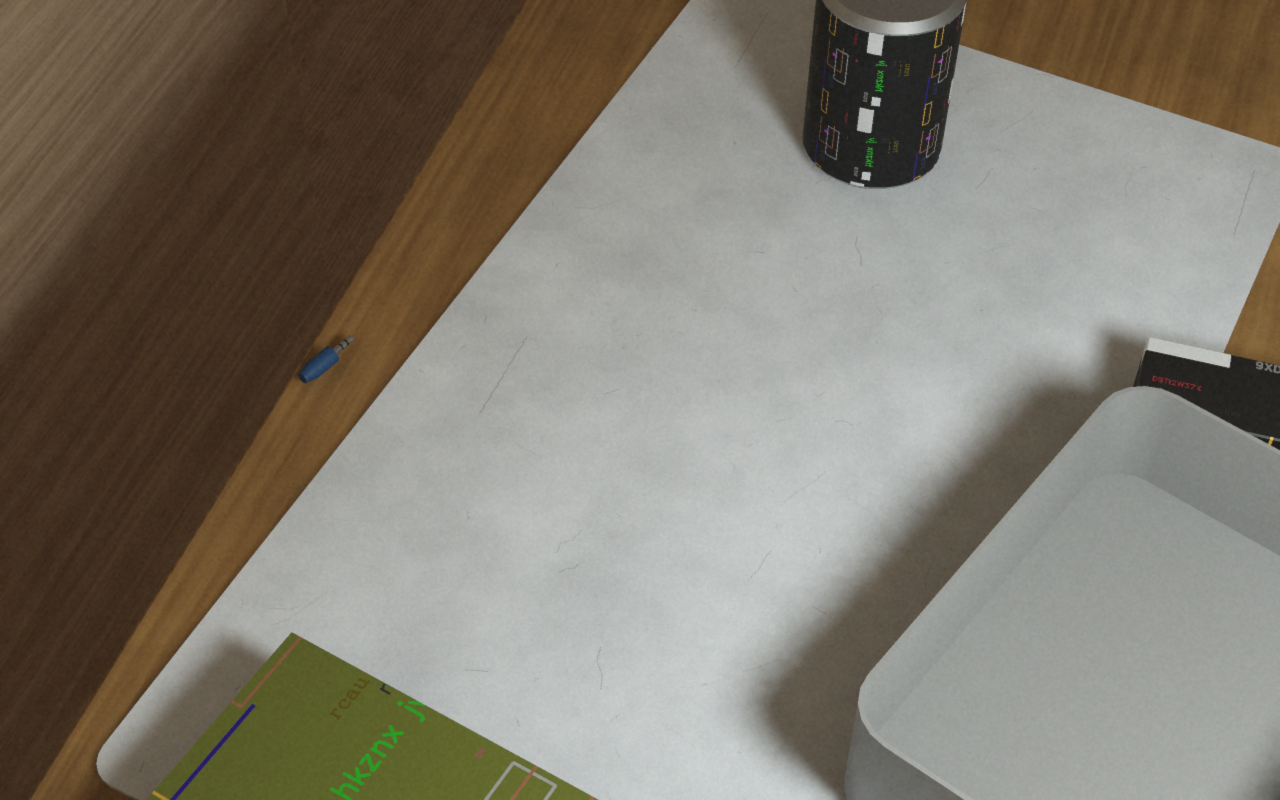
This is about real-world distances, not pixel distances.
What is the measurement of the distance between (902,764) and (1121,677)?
0.141 meters

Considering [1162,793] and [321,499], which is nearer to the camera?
[1162,793]

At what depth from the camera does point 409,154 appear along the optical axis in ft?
7.353

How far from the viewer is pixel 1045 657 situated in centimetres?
87.0

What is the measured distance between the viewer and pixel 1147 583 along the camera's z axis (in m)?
0.897

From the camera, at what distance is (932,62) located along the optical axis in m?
1.001

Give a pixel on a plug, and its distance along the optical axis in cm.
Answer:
[323, 361], 97.1 cm

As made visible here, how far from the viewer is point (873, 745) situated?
2.556 feet

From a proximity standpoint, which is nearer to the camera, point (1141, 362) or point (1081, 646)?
point (1081, 646)

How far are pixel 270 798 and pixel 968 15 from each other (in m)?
0.624

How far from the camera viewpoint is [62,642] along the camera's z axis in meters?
1.482

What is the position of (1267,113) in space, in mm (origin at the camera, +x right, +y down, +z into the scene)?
(343, -157, 1110)

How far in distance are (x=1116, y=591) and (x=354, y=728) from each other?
0.337 metres

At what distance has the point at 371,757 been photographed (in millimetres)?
803

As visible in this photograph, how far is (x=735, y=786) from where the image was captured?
32.71 inches

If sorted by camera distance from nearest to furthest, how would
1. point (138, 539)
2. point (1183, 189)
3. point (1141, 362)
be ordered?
point (1141, 362)
point (1183, 189)
point (138, 539)

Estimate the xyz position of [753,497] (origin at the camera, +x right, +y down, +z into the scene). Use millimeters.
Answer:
(52, 45, 929)

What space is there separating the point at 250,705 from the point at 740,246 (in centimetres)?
36.2
